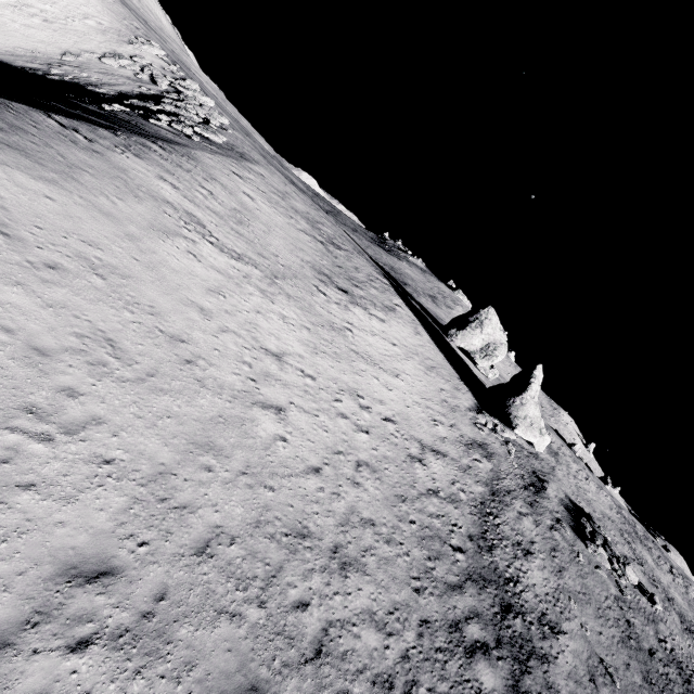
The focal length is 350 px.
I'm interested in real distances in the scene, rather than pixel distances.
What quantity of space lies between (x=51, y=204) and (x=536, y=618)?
25.8 m

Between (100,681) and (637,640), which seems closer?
(100,681)

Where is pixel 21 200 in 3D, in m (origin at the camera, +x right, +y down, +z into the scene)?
(-9.92, -4.47, 10.56)

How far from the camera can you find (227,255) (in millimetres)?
18172

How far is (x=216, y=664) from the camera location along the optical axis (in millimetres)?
7227

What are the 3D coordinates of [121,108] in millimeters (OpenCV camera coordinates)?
(-15481, -16377, 23875)

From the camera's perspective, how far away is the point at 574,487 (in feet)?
105

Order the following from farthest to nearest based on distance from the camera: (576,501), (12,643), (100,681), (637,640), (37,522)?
(576,501), (637,640), (37,522), (100,681), (12,643)

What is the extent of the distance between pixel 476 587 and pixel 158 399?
15.2m

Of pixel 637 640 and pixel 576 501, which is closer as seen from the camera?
pixel 637 640

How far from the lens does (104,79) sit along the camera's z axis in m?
35.7

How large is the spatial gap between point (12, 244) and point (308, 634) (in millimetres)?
13210

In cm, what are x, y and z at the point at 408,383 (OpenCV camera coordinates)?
(443, 263, 2509)

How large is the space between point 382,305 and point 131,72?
39474 mm

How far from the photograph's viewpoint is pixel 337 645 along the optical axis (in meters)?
9.54

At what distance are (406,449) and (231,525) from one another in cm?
1170

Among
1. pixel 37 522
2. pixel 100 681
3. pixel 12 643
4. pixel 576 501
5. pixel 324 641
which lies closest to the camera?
pixel 12 643

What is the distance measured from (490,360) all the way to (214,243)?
34462 millimetres

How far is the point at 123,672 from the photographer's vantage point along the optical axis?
611 centimetres

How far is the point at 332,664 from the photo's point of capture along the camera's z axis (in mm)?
9078

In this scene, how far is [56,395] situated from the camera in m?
8.20

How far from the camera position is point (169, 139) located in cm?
2392

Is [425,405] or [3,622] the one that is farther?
[425,405]
